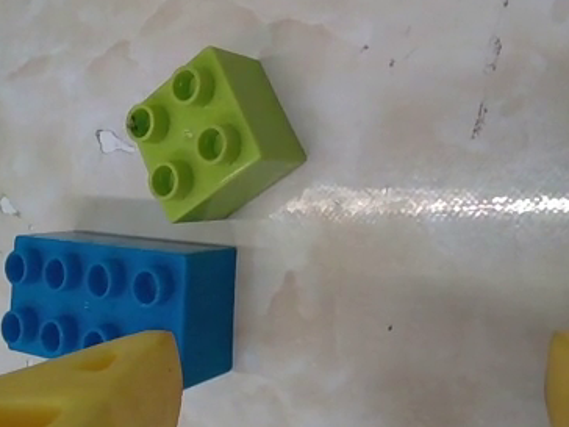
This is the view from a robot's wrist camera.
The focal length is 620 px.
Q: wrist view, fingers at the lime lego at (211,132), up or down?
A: Up.
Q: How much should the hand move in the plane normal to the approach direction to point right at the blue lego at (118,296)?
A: Left by 6.0 centimeters / down by 3.0 centimeters.
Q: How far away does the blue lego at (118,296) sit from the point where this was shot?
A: 15.1 centimeters.
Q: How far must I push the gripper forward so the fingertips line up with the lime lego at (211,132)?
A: 5.8 centimeters.
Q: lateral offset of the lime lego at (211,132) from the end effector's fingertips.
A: Left by 3.4 centimeters.
